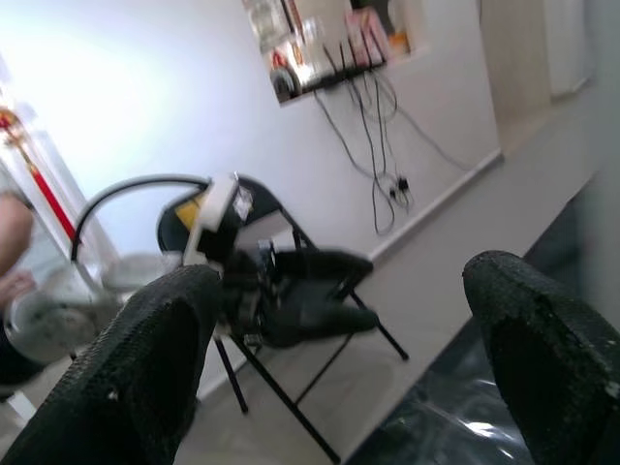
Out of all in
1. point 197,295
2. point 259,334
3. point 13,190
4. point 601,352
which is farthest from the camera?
point 13,190

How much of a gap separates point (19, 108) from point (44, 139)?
0.270ft

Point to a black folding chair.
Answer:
(312, 290)

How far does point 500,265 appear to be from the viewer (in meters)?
0.09

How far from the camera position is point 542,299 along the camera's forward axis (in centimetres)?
7.1

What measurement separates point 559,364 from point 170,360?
0.221 ft

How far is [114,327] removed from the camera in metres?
0.07

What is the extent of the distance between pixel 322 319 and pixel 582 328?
0.20 m

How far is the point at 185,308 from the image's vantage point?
0.08 metres

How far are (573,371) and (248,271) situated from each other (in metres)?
0.22

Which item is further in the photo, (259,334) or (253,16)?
(253,16)

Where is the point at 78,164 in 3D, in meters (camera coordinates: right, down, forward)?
(-0.594, -0.164, 1.003)

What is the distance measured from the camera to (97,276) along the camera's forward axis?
11.46 inches

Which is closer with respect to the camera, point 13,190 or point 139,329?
point 139,329

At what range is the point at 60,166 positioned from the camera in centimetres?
98.3

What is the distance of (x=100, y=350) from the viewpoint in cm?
6.2

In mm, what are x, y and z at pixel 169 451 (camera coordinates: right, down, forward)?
(-26, 41, 71)

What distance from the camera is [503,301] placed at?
0.263 ft
